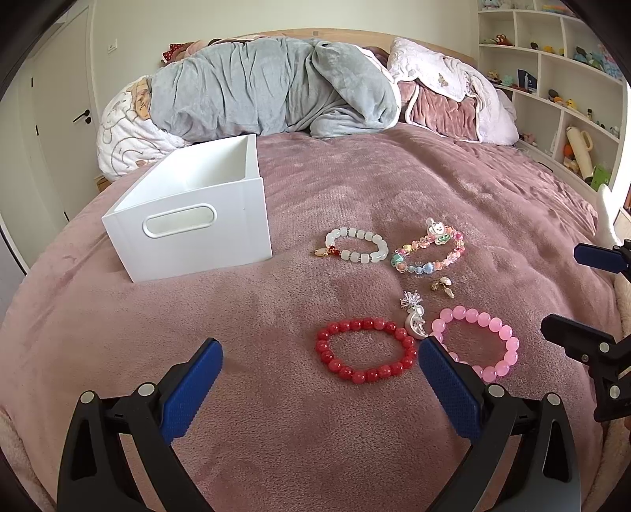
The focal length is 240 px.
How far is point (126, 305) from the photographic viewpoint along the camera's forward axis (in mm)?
211

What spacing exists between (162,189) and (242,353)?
0.320m

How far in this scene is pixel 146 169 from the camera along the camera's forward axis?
0.566 metres

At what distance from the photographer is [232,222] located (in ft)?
0.771

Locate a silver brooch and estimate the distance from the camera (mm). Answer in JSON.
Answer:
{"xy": [414, 319], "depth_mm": 186}

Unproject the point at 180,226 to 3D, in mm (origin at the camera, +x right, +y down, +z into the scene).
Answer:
(-144, -47, 221)

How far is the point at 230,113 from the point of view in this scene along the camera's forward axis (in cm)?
62.8

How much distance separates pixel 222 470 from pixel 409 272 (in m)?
0.233

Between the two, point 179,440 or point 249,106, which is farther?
point 249,106

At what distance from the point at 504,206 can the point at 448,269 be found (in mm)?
200

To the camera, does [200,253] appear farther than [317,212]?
No

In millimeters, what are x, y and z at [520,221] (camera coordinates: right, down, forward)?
(298, -75, 258)

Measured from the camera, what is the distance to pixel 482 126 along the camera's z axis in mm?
758

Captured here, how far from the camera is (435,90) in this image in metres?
0.661

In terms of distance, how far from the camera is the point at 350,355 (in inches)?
6.84

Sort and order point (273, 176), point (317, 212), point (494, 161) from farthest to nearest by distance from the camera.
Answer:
point (494, 161) > point (273, 176) > point (317, 212)

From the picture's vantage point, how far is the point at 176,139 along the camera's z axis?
2.087 ft

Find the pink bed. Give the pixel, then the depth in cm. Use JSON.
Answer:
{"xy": [394, 185], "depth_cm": 34.4}

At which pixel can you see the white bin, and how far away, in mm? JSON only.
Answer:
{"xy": [189, 221], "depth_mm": 221}

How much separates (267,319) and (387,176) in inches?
12.12
